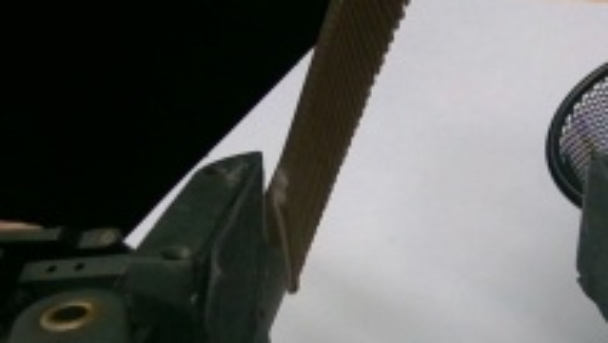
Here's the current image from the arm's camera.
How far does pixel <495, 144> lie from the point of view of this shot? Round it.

From the lens, pixel <495, 144> is about 15 inches away.

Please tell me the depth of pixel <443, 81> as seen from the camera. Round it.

From where the picture was taken, pixel <443, 81> is about 18 inches away.

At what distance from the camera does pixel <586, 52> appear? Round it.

The distance from the camera to pixel <586, 52> comes out to 16 inches.

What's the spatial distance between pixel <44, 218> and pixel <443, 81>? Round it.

distance from pixel <44, 218> to pixel <443, 81> is roughly 38 inches

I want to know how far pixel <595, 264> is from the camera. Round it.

Pixel <595, 264> has a depth from the camera of 3 inches.

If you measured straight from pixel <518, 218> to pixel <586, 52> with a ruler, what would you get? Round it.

The vector from pixel <518, 218> to pixel <586, 52> has a length of 5 inches.

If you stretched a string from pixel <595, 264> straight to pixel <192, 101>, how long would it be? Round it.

Measured in 3D, the distance from pixel <595, 264> to pixel <192, 101> is 50 inches.

